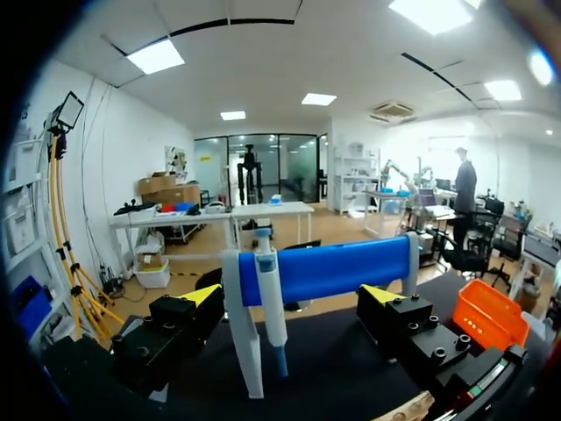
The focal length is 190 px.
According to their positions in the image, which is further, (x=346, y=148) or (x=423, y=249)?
(x=346, y=148)

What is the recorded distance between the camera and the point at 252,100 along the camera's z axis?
10.476ft

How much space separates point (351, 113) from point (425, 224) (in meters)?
3.138

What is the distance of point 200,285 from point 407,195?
10.538 ft

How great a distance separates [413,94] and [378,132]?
7.418 ft

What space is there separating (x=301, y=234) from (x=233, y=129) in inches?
163.19

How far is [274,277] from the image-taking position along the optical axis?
19.2cm

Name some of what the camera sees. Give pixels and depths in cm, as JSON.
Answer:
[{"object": "blue pipette stand", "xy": [323, 268], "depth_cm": 23.4}]

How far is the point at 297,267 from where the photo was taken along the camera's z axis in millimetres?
228

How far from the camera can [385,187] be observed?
3.258 m

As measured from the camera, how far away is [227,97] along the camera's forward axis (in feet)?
9.491

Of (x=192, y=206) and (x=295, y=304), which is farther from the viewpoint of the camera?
(x=192, y=206)

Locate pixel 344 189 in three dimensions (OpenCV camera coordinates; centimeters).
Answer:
(136.6, -74.1, 444.6)

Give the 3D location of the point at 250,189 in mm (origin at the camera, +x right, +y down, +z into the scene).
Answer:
(-662, -501, 3052)

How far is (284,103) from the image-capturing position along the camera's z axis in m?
3.494

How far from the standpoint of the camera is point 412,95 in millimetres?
2181

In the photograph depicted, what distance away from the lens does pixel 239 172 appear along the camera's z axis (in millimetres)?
2995

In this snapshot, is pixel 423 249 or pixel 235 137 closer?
pixel 423 249
